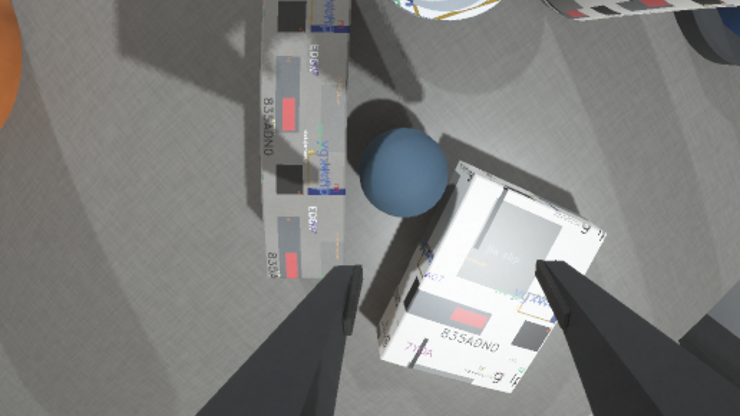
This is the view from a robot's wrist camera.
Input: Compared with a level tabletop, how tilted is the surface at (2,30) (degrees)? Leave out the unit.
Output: 82
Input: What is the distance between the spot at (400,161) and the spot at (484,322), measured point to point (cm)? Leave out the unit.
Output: 9
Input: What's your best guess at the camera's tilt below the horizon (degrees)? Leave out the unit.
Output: 72
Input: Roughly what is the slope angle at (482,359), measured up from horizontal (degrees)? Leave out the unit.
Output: 0
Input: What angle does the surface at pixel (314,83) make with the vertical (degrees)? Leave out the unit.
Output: 90
